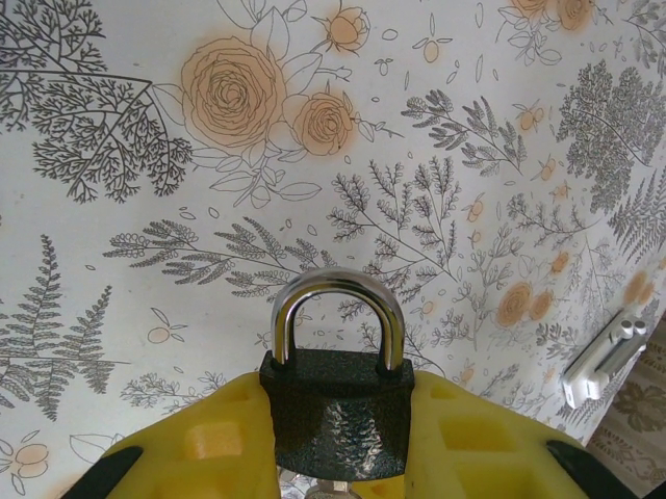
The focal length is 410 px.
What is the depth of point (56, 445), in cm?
16.6
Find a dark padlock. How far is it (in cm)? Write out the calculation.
Pixel: (340, 404)
Opposite edges: (336, 268), (336, 479)
Size in the image = 479 - 268 = 211 px
Actual size: about 4.4 cm
Depth = focal length * actual size / size in the image = 410 * 4.4 / 211 = 8.5 cm
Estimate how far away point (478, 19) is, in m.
0.198
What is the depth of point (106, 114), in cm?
13.4
